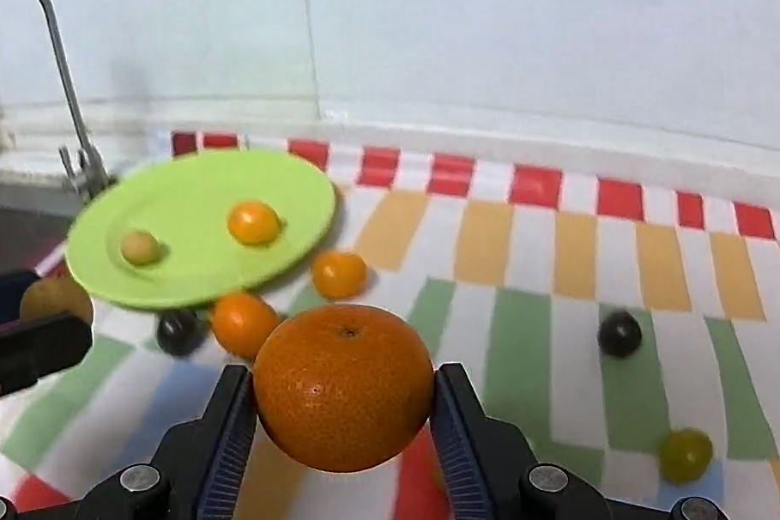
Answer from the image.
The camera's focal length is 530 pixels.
Could you estimate how far the green plate is from the camera? Give it in mm.
Answer:
~444 mm
Quick check: width of the big orange at <341, 375>? Give it in mm.
Answer:
~38 mm
Q: distance between the dark round fruit at <618, 336> and the green plate at <179, 201>? Give it in mm.
Answer:
~357 mm
whats closer to the camera the dark round fruit at <618, 336> or the big orange at <341, 375>
Answer:
the big orange
